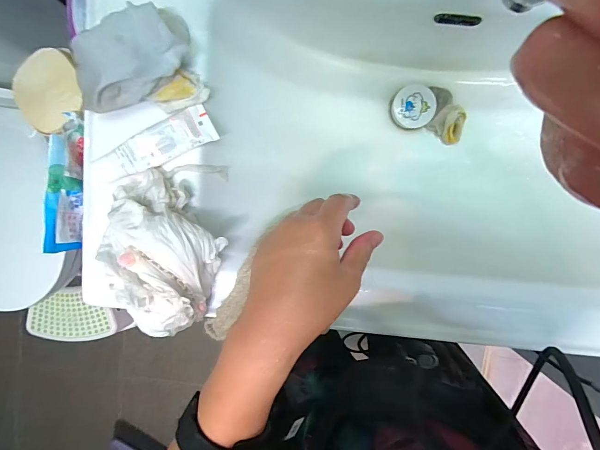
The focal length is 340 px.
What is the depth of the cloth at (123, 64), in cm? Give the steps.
Edge pixels: (71, 49), (189, 49)
Actual size ≈ 11.3 cm
Apparent size = 189 − 71 = 118 px
Distance = focal length × actual size / apparent size = 340 × 11.3 / 118 = 32.6 cm
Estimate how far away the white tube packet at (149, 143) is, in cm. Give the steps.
Edge pixels: (98, 170), (210, 120)
Actual size ≈ 13.5 cm
Apparent size = √((210 − 98)² + (170 − 120)²) = 123 px
Distance = focal length × actual size / apparent size = 340 × 13.5 / 123 = 37.3 cm
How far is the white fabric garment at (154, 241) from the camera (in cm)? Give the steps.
Edge pixels: (159, 167), (159, 337)
Actual size ≈ 17.8 cm
Apparent size = 337 − 167 = 170 px
Distance = focal length × actual size / apparent size = 340 × 17.8 / 170 = 35.6 cm
